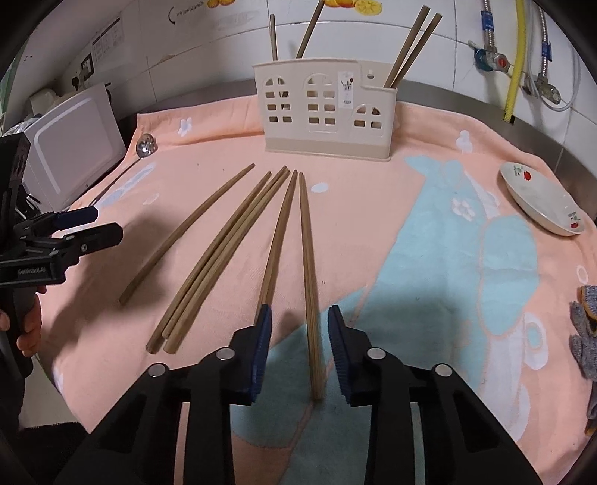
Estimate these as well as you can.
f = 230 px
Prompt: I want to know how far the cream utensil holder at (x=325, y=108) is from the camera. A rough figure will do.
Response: 25 cm

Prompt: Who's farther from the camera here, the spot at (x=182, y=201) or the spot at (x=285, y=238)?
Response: The spot at (x=182, y=201)

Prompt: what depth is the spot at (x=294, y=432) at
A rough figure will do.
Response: 10 cm

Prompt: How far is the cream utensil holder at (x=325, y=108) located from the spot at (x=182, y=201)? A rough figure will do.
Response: 22 cm

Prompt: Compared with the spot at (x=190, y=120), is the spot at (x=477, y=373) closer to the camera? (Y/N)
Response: Y

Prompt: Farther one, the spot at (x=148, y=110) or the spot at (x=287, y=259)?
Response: The spot at (x=148, y=110)

